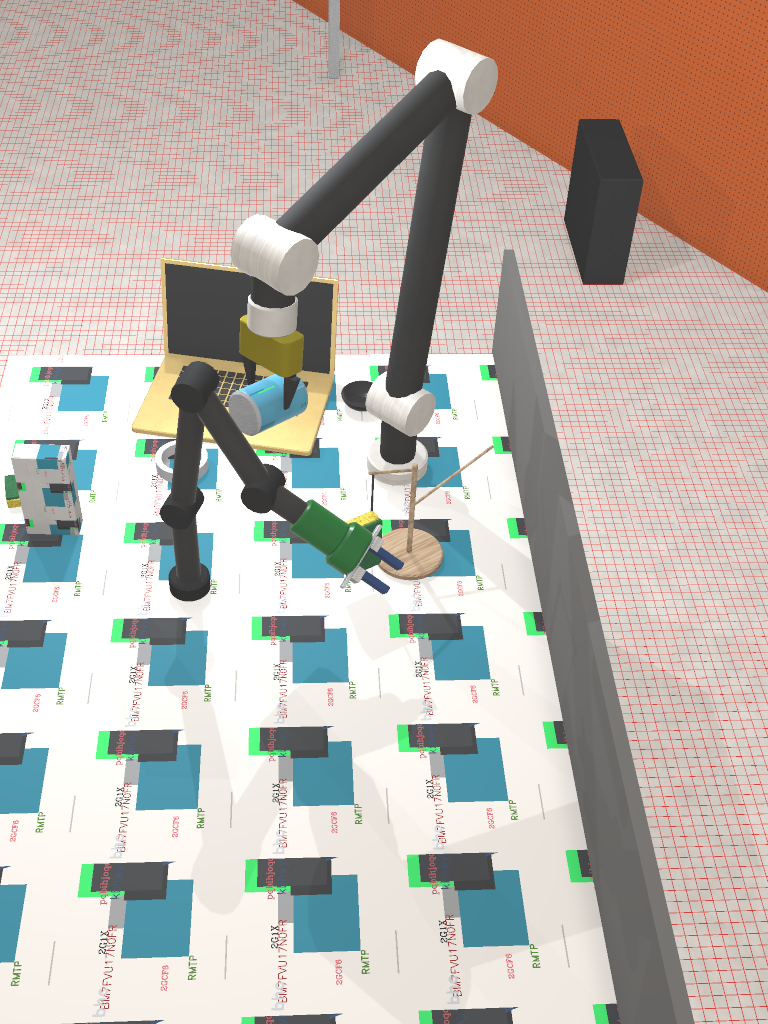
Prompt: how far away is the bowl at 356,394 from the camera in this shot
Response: Roughly 2.60 meters from the viewpoint.

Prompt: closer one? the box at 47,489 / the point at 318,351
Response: The box at 47,489 is closer to the camera.

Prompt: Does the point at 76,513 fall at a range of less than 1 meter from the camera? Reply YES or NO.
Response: NO.

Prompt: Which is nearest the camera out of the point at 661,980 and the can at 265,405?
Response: The point at 661,980 is closer to the camera.

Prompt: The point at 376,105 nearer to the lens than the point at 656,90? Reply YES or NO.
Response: NO.

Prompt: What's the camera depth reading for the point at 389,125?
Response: It's 1.92 meters away.

